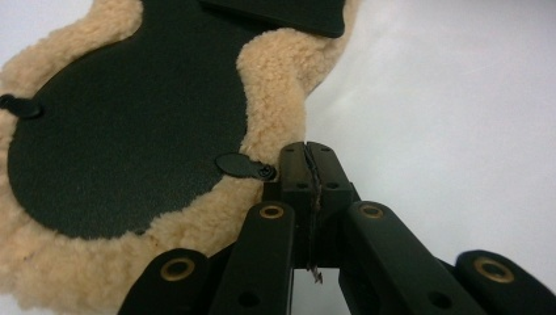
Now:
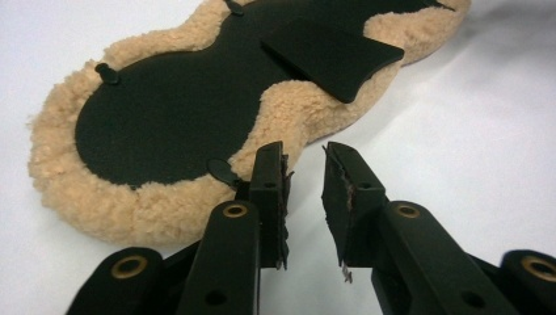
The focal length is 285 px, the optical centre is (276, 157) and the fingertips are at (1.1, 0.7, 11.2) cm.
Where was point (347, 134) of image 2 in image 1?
[335, 76]
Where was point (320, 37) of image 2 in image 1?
out of view
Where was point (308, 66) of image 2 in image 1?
[274, 10]
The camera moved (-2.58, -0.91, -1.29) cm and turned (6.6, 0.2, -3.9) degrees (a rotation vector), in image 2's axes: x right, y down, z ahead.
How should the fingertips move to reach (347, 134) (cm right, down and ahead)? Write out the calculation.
Match in image 1: (335, 76)
Lens distortion: small
With the camera's turn undone = (335, 76) rotated by (-6.6, -0.2, 3.9) degrees = (337, 115)
Parallax in y = 115 - 134 = -19 px
Pixels from centre = 115 - 157 = -42 px
Depth = (focal length * move down - pixels from centre * move ahead) / parallax = (285 * (-0.91) - (-42) * (-1.29)) / (-19) = (-259.35 - 54.18) / (-19) = -313.53 / (-19) = 16.5 cm
Right of the camera = (x - centre x) * depth / focal length = (347 - 276) * 16.5 / 285 = 4.1 cm
Down from the camera = (y - centre y) * depth / focal length = (134 - 157) * 16.5 / 285 = -1.3 cm
Offset = (right, down, depth) - fingertips = (4.1, -1.3, 16.5) - (1.1, 0.7, 11.2) = (3.0, -2.0, 5.3) cm
Would the fingertips close on that exact spot? no
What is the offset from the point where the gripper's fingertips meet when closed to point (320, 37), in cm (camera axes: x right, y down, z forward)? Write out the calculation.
Match in image 1: out of view, so can't triangulate
Depth by eye: about 16.0 cm
Right of the camera = (x - centre x) * depth / focal length = (320 - 276) * 16.0 / 285 = 2.5 cm
Down from the camera = (y - centre y) * depth / focal length = (37 - 157) * 16.0 / 285 = -6.7 cm
Offset = (right, down, depth) - fingertips = (2.5, -6.7, 16.0) - (1.1, 0.7, 11.2) = (1.4, -7.4, 4.8) cm
Would the fingertips close on that exact spot? no
